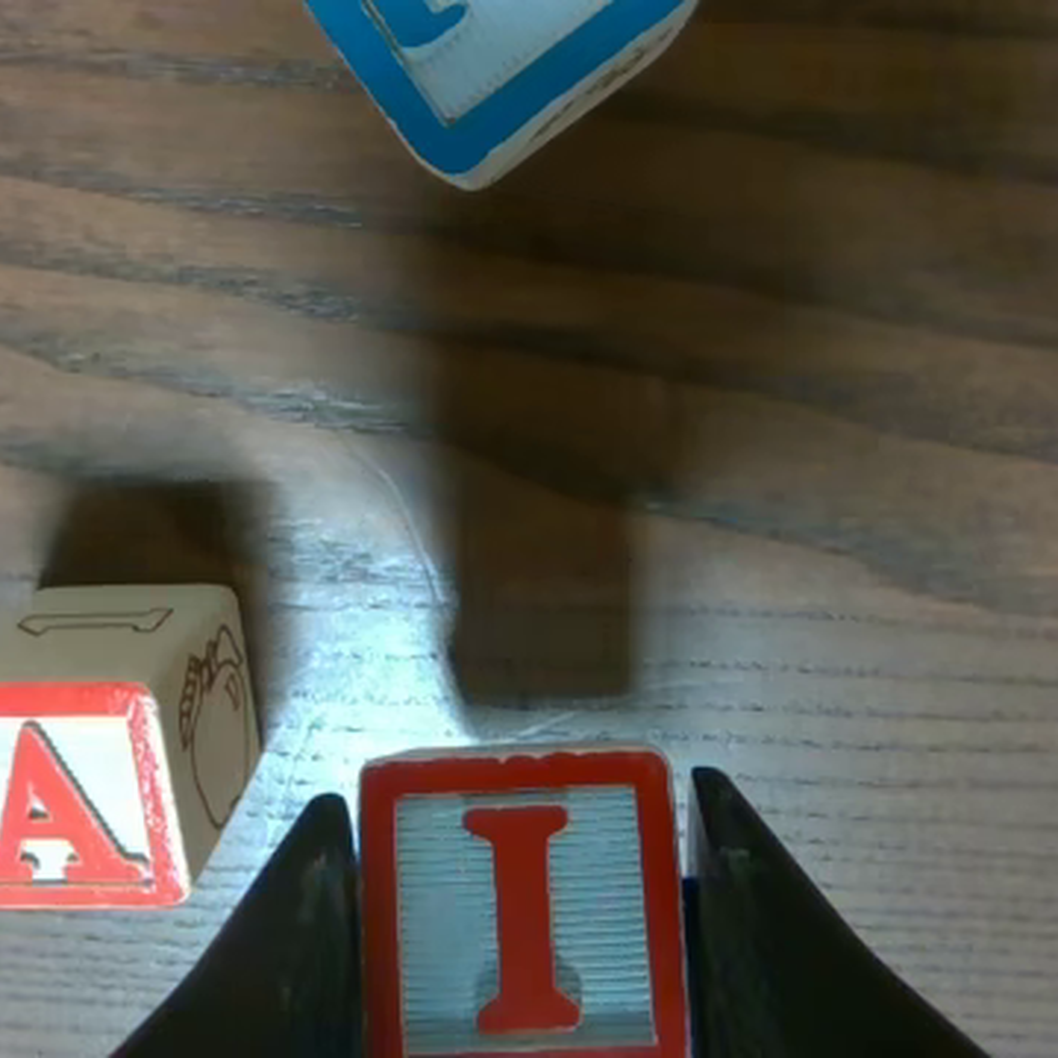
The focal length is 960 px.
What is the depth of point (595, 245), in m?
0.115
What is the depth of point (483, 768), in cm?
8.8
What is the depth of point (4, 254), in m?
0.119
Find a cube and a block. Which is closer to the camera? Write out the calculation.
Cube: pixel (486, 72), depth ≈ 8.2 cm
Block: pixel (80, 730), depth ≈ 10.4 cm
Compare the depths: 8.2 < 10.4
Closer: cube
